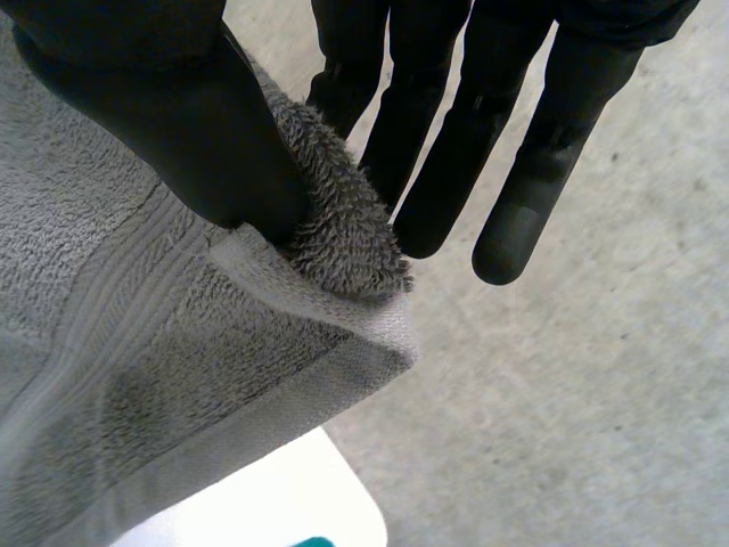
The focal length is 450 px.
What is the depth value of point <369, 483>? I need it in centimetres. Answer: about 74.3 cm
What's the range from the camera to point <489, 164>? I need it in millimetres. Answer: about 644 mm
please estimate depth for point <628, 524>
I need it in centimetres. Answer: about 64.6 cm
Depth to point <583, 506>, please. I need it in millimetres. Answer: about 659 mm
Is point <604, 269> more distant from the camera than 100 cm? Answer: nope
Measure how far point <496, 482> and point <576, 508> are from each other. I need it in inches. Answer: about 4.7 in
